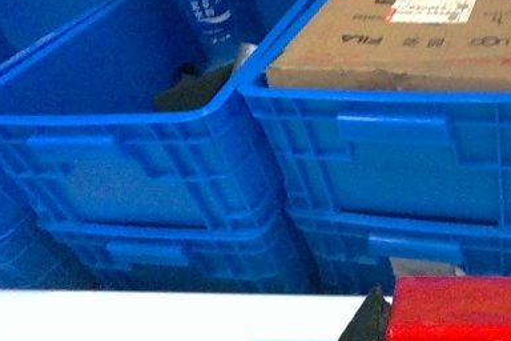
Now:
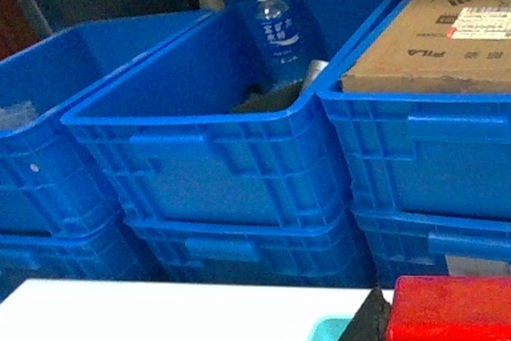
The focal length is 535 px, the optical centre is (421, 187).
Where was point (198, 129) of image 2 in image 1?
[106, 131]
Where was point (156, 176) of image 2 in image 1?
[66, 178]
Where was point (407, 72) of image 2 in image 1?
[339, 64]
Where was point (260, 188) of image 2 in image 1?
[182, 191]
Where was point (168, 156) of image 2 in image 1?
[74, 159]
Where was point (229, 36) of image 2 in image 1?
[154, 12]
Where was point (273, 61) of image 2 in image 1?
[204, 40]
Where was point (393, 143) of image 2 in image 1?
[325, 142]
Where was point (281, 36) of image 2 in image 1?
[210, 13]
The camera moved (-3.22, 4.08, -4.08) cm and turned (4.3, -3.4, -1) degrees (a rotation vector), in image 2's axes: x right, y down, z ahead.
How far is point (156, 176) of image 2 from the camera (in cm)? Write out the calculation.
Same point in image 1: (66, 178)
Lens distortion: small
With the camera's turn undone = (66, 178) rotated by (-4.3, 3.4, 1) degrees = (110, 212)
Disparity in x = 110 - 156 = -46 px
Pixels from centre = 110 - 421 = -311 px
Depth = (focal length * move right - pixels from centre * move ahead) / disparity = (535 * (-3.22) - (-311) * (-4.08)) / (-46) = (-1722.7 - 1268.88) / (-46) = -2991.58 / (-46) = 65.0 cm
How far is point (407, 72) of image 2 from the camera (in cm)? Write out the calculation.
Same point in image 1: (339, 64)
Lens distortion: small
With the camera's turn undone = (339, 64) rotated by (-4.3, 3.4, 1) degrees = (374, 105)
Disparity in x = 374 - 407 = -33 px
Pixels from centre = 374 - 421 = -47 px
Depth = (focal length * move right - pixels from centre * move ahead) / disparity = (535 * (-3.22) - (-47) * (-4.08)) / (-33) = (-1722.7 - 191.76) / (-33) = -1914.46 / (-33) = 58.0 cm
